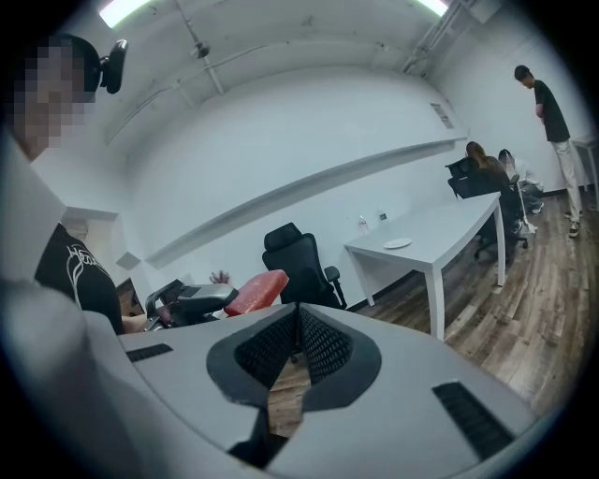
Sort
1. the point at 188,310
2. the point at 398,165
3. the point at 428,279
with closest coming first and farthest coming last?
1. the point at 188,310
2. the point at 428,279
3. the point at 398,165

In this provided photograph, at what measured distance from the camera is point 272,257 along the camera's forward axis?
48.92 inches

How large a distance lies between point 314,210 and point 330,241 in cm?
33.7

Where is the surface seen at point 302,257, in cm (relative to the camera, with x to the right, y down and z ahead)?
(2.9, 16.9, 121.0)

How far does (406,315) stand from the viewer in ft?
3.188

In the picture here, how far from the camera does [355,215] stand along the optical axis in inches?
53.93

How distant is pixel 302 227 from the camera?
134.0cm

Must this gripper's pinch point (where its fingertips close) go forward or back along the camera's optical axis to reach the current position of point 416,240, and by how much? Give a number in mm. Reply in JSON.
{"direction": "forward", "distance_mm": 512}

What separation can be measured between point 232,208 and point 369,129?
1.628 meters

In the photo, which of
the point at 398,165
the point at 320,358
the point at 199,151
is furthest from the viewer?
the point at 398,165

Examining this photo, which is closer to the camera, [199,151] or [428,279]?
[428,279]

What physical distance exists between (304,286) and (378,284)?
33.81 inches

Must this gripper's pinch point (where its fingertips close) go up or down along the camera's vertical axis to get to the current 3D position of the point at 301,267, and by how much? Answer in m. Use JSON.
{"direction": "down", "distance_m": 0.196}

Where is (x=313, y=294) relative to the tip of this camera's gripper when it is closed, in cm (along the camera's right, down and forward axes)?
(12.5, 43.5, 107.3)

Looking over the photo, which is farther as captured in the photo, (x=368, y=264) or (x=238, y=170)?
(x=368, y=264)

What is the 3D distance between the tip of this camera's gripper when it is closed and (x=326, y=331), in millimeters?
38

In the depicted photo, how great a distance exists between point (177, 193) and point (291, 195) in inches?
45.54

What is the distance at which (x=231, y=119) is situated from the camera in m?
1.134

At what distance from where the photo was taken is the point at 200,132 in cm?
111.3

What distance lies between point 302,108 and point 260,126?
19.74 inches

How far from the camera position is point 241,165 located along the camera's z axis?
115.2 centimetres

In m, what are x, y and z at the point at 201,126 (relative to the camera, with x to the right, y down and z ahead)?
(-1.054, -1.204, 1.111)

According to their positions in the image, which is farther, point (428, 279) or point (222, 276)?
point (222, 276)

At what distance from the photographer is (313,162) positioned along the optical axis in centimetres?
118.9

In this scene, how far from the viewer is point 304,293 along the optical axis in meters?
1.182

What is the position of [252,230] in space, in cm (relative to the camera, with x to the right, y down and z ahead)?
(-44.9, -7.2, 130.9)

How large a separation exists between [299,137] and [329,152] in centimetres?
31.5
